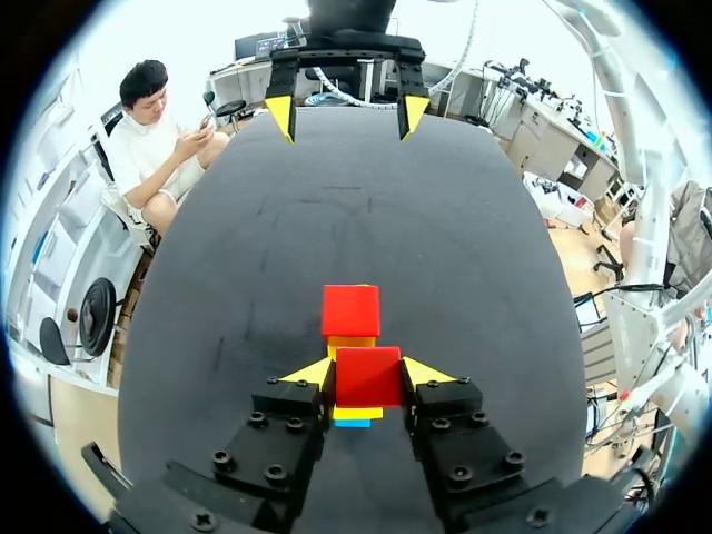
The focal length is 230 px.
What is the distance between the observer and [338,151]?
15.70 inches

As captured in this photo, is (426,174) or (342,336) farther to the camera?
(426,174)

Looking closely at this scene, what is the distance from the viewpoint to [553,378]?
0.694 ft

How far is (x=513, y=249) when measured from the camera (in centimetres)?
31.1

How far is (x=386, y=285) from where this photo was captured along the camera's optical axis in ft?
0.879

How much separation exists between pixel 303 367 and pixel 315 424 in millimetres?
165

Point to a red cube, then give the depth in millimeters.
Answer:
(367, 379), 102 millimeters

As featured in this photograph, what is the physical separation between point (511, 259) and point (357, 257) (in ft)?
0.742

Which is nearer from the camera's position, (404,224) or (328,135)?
(404,224)

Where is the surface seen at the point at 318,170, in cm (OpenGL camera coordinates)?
(-8.2, 17.2, -36.6)

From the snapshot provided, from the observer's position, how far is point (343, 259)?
0.923ft

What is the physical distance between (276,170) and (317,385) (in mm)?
387

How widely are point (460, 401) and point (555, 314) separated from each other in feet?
1.032

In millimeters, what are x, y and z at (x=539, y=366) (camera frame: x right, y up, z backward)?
(220, -121, -222)

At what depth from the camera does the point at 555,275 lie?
0.963ft

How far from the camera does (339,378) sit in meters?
0.101

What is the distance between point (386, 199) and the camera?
0.339 meters

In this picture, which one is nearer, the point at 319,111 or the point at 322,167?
the point at 322,167
